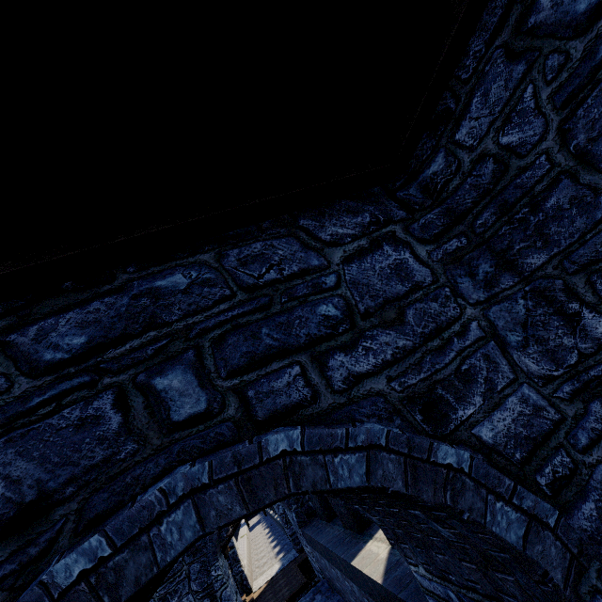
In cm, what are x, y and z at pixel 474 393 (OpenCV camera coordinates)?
(115, 62, 200)

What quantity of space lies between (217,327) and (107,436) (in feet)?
2.66

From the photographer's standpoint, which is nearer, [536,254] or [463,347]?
[463,347]

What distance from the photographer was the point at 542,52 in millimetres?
1971

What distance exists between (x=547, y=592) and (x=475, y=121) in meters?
3.07

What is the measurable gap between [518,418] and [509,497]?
1.79 feet

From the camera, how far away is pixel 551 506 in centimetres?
161

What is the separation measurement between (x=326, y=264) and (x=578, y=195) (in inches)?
71.1

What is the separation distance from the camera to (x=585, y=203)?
208cm

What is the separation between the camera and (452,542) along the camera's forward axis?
2.01 metres

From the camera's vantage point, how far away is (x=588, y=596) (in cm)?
142

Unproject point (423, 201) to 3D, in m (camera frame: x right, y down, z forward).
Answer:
(1.19, -0.96, 2.91)

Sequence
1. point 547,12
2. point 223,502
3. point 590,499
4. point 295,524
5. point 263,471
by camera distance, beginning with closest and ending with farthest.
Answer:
point 223,502
point 263,471
point 590,499
point 547,12
point 295,524

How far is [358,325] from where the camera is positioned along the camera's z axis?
84.4 inches

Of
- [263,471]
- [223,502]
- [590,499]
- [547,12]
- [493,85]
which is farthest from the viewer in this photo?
[493,85]

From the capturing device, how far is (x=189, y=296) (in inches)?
81.1

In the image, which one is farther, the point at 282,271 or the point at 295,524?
the point at 295,524

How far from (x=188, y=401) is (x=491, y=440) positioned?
1835 millimetres

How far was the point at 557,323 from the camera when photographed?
2.33 meters

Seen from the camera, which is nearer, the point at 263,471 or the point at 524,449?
the point at 263,471

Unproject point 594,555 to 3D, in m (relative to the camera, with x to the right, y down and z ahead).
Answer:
(1.49, 1.29, 1.53)

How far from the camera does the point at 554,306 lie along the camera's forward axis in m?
2.38

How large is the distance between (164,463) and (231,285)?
1.15 m
